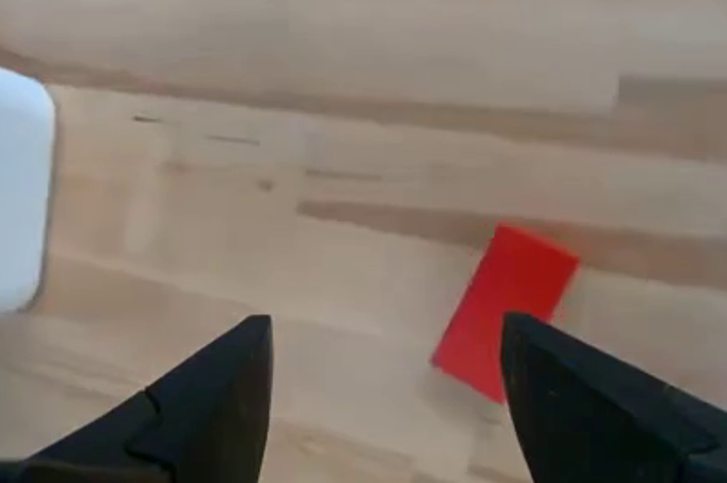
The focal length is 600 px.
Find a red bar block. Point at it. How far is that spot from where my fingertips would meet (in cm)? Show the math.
Where the fingertips would meet: at (394, 337), depth ≈ 10.9 cm
Red bar block: at (528, 268), depth ≈ 21.7 cm
Forward = object depth − fingertip depth = 21.7 − 10.9 = 10.8 cm
Right of the fingertips ≈ 5.9 cm
Down from the fingertips ≈ -0.7 cm
Distance = √(forward² + right² + down²) = √(10.8² + 5.9² + (-0.7)²) = 12.3 cm
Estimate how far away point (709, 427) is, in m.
0.064
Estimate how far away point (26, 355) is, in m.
0.322
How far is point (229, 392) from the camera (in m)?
0.078
